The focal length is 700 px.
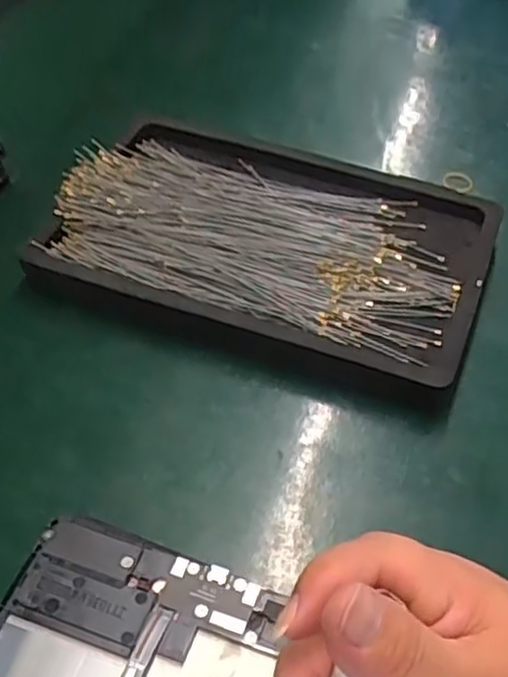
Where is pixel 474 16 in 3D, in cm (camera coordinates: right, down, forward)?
(20.0, -28.6, 66.9)

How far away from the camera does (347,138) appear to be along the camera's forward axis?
0.537 m

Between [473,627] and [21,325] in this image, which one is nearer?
[473,627]

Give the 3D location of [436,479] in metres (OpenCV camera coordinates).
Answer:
(0.088, 0.068, 0.328)

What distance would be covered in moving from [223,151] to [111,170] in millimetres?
73

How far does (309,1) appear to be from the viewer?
4.336 feet

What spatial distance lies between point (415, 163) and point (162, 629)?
0.372 m

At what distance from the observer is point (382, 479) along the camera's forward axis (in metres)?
0.328

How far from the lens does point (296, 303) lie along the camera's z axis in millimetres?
382

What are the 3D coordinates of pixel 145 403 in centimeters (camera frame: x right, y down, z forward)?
(-5.5, 3.5, 35.9)

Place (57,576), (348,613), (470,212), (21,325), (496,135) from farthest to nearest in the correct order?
(496,135), (470,212), (21,325), (57,576), (348,613)

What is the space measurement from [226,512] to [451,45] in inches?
18.13

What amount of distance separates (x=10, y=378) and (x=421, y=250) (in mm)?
241

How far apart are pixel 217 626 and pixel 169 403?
0.133m

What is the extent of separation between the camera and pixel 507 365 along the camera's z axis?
1.232 feet

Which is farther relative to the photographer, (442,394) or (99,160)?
(99,160)

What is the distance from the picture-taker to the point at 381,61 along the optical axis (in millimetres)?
576

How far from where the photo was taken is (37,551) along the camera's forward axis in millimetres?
275

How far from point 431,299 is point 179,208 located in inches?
6.19

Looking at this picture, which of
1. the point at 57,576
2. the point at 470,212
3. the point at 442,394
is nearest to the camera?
the point at 57,576

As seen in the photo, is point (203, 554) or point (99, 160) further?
point (99, 160)

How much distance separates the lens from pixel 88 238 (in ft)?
1.367

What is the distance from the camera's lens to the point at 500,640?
18.2 cm
